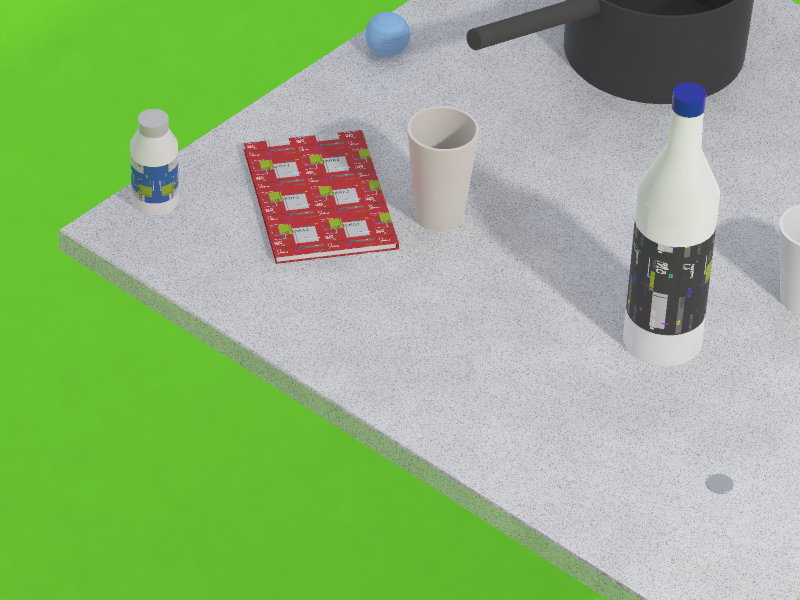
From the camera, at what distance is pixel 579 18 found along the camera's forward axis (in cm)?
337.1

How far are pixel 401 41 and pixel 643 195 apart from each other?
51.7 centimetres

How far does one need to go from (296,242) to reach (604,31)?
0.415m

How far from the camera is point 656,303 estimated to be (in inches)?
121.32

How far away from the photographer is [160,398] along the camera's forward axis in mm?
4034

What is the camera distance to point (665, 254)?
304.0 cm

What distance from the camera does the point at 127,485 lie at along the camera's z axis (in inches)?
154.32

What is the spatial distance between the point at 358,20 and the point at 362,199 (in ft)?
4.485

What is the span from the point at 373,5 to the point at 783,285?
5.170 feet

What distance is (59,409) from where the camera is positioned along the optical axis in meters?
4.015

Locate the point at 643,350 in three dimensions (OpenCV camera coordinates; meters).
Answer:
(0.232, 0.048, 3.127)

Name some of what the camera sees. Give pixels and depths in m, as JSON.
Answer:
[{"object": "book", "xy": [320, 196], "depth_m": 3.292}, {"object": "bottle", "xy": [673, 242], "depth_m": 3.029}]

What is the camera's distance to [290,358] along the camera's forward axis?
3.125m

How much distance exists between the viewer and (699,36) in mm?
3381

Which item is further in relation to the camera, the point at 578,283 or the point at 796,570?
the point at 578,283

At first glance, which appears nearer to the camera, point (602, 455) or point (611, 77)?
point (602, 455)

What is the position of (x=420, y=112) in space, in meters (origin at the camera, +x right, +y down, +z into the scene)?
(0.020, -0.185, 3.233)
